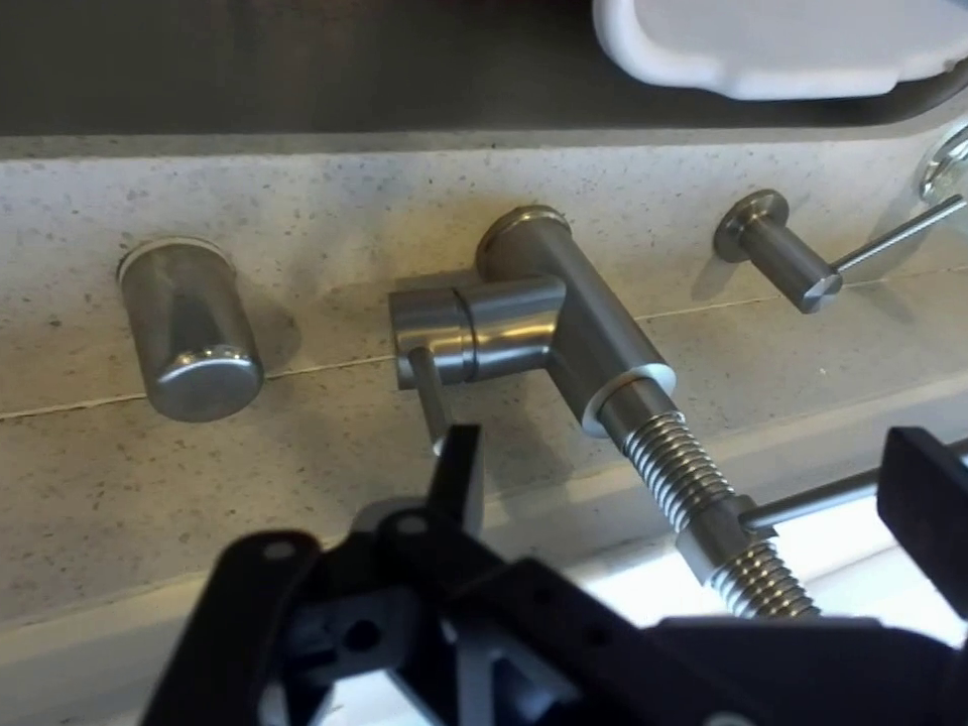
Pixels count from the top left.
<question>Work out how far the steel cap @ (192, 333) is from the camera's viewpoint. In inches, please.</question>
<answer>Approximately 10.9 inches.</answer>
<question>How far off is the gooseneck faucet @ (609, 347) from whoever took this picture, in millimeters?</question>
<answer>Roughly 323 millimeters from the viewpoint.</answer>
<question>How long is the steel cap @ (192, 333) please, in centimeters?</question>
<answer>around 7.7 centimeters</answer>
